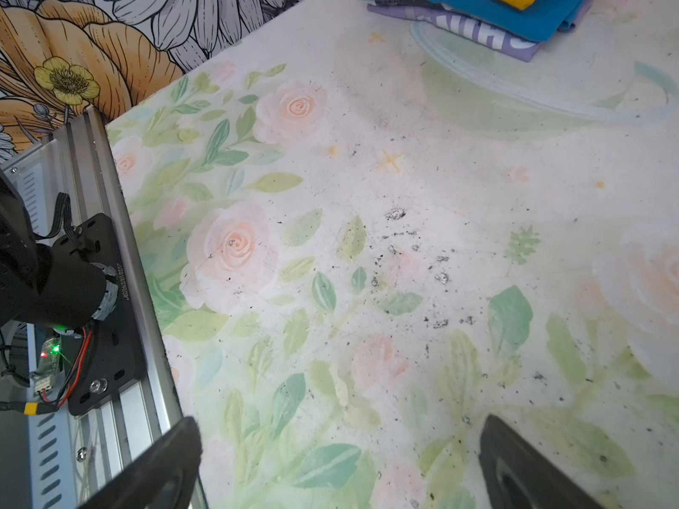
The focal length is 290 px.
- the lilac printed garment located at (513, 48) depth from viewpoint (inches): 12.1
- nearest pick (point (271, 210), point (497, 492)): point (497, 492)
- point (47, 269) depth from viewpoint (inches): 9.3
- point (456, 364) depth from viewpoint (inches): 8.2
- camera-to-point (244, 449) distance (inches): 8.4
